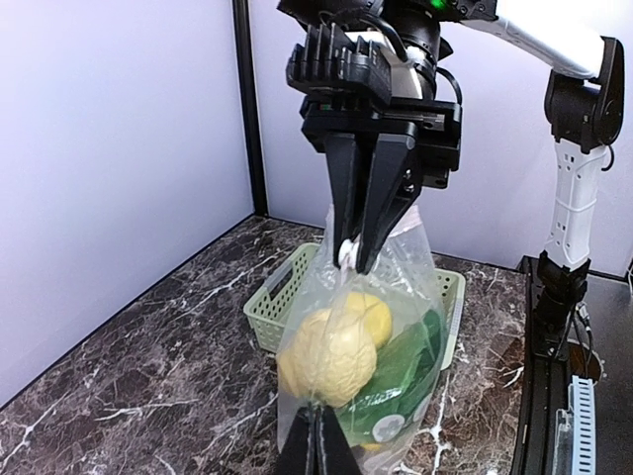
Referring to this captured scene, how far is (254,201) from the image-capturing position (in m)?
0.974

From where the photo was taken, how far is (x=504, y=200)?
659 mm

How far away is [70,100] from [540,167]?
0.912 m

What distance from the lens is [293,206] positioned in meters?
0.950

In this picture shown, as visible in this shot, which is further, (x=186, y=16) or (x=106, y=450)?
(x=186, y=16)

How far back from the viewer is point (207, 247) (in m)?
0.794

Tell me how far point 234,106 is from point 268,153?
0.162 meters

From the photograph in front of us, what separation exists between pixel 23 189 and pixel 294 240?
0.585 metres

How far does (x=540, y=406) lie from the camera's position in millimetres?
361

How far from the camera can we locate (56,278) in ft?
1.607

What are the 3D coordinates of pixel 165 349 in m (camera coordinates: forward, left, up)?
(0.515, 0.239, -0.186)

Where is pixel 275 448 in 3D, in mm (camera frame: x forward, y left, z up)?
(365, 41, -260)

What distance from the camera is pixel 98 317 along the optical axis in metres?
0.577

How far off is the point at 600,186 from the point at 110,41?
1.023 m

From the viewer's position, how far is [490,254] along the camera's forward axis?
0.731m

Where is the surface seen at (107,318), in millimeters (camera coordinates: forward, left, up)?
(596, 409, -161)

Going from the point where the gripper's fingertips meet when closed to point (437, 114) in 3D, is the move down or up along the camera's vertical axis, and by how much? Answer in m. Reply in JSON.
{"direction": "up", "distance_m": 0.122}

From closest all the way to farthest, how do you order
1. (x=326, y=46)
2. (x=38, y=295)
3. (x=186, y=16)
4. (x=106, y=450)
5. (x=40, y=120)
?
(x=326, y=46), (x=106, y=450), (x=40, y=120), (x=38, y=295), (x=186, y=16)

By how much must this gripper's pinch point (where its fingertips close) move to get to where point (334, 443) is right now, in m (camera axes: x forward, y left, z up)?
(-0.024, -0.004, 0.007)

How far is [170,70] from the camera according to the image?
62.1 cm

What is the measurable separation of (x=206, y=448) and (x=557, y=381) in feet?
1.678

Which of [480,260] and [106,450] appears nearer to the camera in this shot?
[106,450]

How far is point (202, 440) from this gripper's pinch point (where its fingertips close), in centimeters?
37.6

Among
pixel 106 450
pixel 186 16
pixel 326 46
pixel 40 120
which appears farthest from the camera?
pixel 186 16

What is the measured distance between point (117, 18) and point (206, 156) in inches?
15.26

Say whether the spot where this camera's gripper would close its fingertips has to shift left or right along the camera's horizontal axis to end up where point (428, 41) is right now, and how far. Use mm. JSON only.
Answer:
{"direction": "right", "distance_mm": 82}

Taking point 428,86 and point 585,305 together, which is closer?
point 428,86
